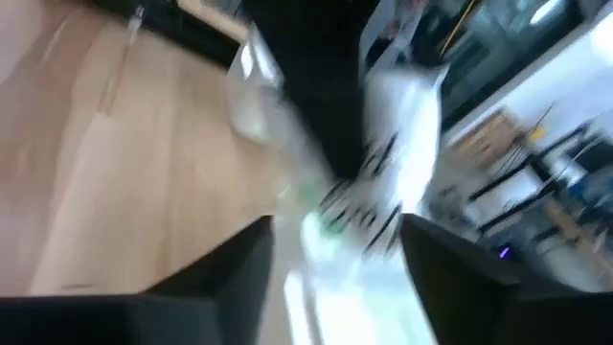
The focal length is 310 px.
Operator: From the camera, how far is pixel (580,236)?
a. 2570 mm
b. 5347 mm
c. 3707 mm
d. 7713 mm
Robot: a. 2570 mm
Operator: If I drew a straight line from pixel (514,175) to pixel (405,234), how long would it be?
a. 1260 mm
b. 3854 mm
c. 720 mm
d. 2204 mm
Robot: b. 3854 mm
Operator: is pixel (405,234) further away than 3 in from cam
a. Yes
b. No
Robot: a. Yes
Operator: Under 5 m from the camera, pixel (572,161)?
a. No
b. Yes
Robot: b. Yes
